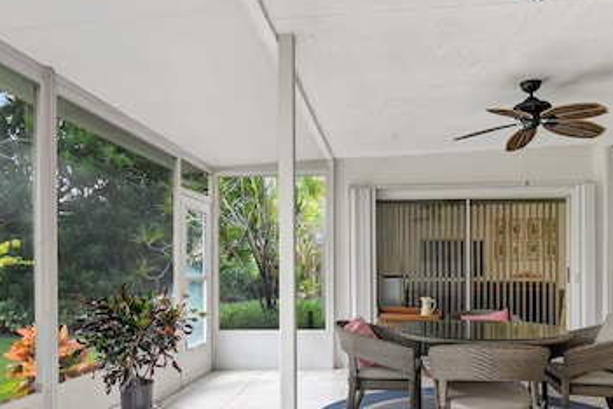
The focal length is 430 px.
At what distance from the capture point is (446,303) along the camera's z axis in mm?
5328

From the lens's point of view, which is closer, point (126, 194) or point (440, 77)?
point (440, 77)

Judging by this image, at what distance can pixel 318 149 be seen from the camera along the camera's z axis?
5093 millimetres

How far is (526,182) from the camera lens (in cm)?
501

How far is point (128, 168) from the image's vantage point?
13.8ft

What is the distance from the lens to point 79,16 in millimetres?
2602

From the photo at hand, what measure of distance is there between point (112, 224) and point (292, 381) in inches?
88.0

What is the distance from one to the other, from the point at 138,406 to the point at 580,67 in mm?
3799

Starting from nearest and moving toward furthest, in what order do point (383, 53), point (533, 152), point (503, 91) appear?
1. point (383, 53)
2. point (503, 91)
3. point (533, 152)

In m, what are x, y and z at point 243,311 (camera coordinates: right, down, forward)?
(-0.74, 1.38, 5.42)

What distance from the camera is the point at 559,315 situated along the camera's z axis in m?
4.95

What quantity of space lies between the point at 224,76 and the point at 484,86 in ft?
6.40

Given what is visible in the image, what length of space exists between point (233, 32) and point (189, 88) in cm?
89

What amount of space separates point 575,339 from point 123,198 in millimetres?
3926

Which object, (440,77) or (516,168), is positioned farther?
(516,168)

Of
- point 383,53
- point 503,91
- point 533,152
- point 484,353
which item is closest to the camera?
point 484,353

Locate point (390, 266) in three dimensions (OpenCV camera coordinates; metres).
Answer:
(1.14, 0.85, 5.58)

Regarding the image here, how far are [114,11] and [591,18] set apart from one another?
8.43 ft

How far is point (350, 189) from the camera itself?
17.5 feet

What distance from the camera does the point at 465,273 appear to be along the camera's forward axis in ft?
17.4

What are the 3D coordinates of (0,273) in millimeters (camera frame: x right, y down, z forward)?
(-1721, 428, 2704)

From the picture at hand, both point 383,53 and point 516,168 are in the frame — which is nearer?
point 383,53

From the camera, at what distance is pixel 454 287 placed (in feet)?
17.4
